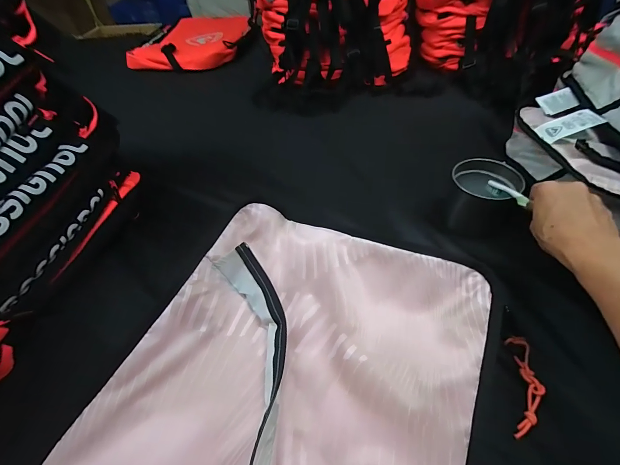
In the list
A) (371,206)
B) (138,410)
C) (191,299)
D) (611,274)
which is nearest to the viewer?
(611,274)

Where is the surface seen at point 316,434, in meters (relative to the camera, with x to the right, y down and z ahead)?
(0.007, 0.210, 0.328)

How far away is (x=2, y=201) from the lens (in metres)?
0.379

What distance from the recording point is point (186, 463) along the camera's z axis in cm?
30.3

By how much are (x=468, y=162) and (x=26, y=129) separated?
2.131 ft

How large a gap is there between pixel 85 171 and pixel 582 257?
64.0 cm

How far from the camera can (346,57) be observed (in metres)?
0.856

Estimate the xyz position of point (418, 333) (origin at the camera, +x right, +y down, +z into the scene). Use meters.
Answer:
(0.120, 0.111, 0.348)

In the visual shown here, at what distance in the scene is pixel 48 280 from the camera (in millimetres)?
455

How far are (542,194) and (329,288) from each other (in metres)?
0.263

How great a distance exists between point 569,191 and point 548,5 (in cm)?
70.3

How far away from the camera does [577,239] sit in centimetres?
30.4

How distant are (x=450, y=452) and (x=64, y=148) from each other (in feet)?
1.995

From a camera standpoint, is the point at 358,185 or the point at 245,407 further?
the point at 358,185

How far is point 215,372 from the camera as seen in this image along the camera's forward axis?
355 mm

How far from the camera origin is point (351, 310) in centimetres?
38.2

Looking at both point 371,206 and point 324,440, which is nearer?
point 324,440

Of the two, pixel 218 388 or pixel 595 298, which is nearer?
pixel 595 298

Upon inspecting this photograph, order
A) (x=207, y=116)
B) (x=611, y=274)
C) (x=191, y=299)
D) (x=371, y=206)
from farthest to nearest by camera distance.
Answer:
(x=207, y=116), (x=371, y=206), (x=191, y=299), (x=611, y=274)

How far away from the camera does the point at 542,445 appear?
1.101 ft

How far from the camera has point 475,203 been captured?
535 mm

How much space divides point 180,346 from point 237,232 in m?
0.156

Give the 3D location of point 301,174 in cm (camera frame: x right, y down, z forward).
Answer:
(-1.9, -12.8, 69.7)
